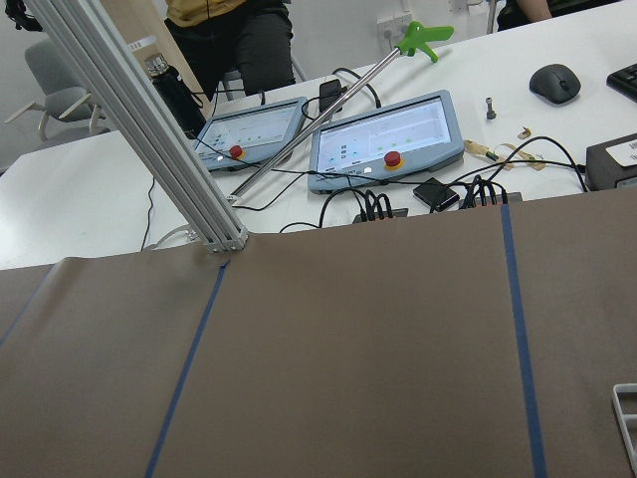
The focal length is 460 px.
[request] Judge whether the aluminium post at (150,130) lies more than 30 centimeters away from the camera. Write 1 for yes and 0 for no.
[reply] 1
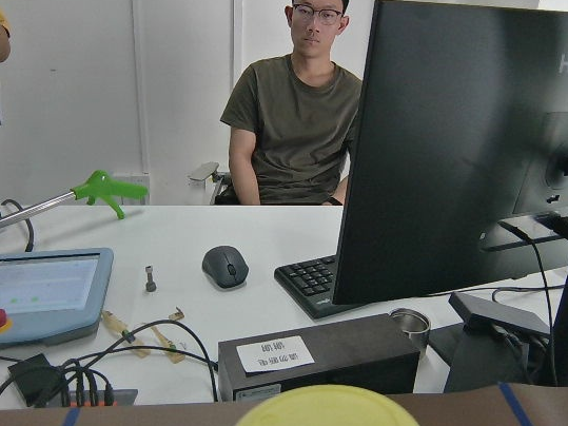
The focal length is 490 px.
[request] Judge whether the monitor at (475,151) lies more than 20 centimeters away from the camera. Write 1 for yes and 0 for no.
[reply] 1
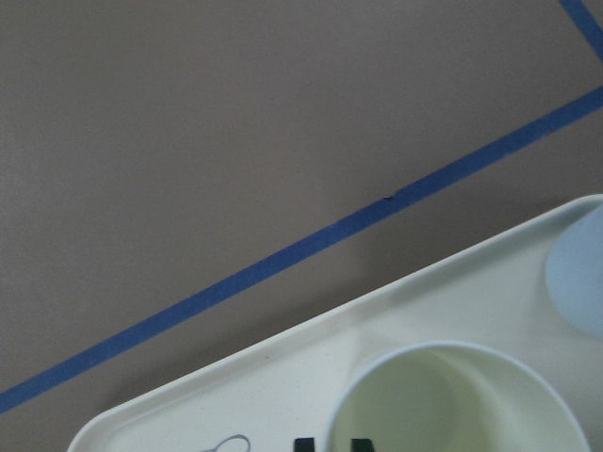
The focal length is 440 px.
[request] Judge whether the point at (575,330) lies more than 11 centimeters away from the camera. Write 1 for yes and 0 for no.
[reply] 1
